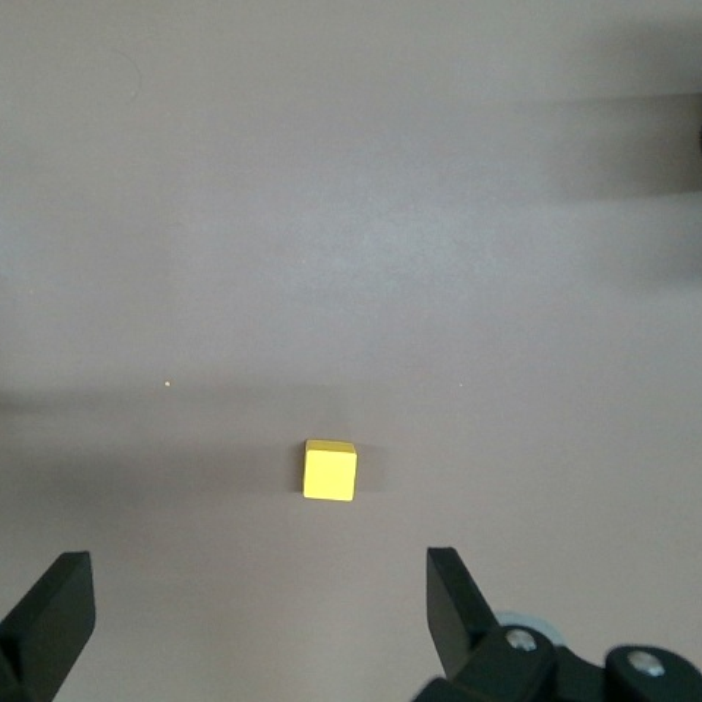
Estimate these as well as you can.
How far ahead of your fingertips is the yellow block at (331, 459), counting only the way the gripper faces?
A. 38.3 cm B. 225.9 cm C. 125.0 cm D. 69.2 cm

A

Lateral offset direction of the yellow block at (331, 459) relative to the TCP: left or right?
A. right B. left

A

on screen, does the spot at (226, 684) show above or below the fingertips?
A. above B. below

B

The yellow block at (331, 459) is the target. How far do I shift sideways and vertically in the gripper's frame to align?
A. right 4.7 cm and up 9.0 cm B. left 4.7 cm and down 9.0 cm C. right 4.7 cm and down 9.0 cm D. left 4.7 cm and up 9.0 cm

C

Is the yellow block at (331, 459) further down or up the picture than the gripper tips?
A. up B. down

A

